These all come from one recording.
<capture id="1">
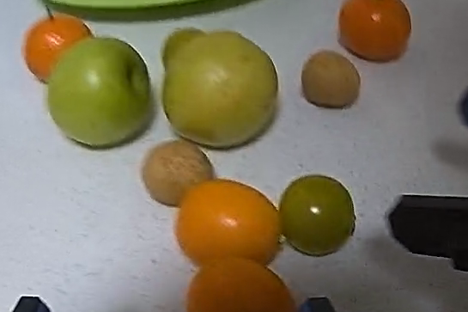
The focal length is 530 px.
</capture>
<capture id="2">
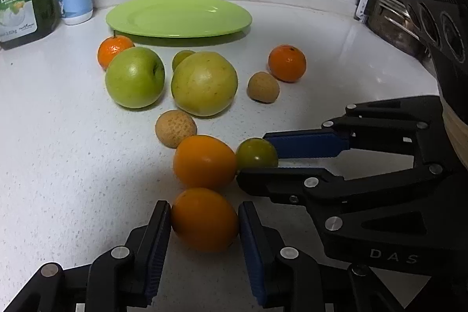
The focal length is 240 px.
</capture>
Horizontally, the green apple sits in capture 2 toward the left.
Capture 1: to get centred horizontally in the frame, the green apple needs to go right.
